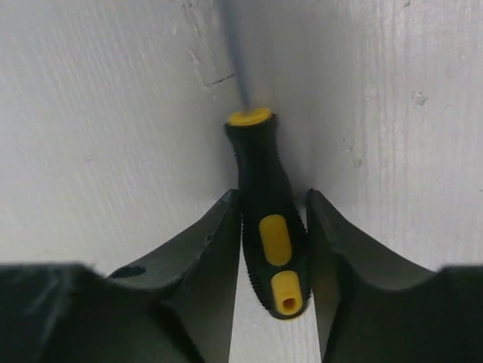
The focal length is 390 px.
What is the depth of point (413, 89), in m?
0.133
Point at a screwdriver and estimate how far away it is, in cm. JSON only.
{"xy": [274, 235], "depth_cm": 13.5}
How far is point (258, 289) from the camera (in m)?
0.141
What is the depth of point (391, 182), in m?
0.149
